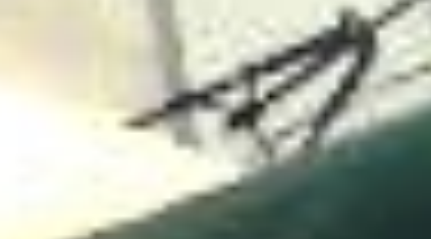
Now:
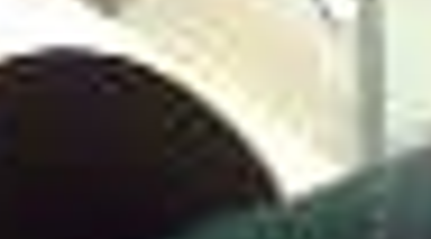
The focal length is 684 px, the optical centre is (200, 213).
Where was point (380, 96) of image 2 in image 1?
[171, 34]
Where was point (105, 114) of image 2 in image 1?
out of view
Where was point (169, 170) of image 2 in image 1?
out of view
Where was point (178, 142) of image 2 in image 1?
out of view
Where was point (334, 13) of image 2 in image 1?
out of view
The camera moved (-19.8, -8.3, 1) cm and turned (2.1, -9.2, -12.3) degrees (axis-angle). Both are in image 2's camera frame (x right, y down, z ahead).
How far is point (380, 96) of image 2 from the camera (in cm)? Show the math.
In image 1: (171, 34)
Lens distortion: small
Corrected for the turn = (171, 34) rotated by (-2.1, 9.2, 12.3) degrees = (317, 68)
Shift in x = 317 - 380 = -63 px
Pixels from centre = 317 - 200 = 117 px
Depth = (focal length · move right - pixels from centre · move ahead) / shift = (684 · (-19.8) - 117 · 1) / (-63) = (-13543.2 - 117) / (-63) = -13660.2 / (-63) = 216.8 cm
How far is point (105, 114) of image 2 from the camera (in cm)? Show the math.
In image 1: out of view, so can't triangulate
Estimated depth ≈ 14.7 cm
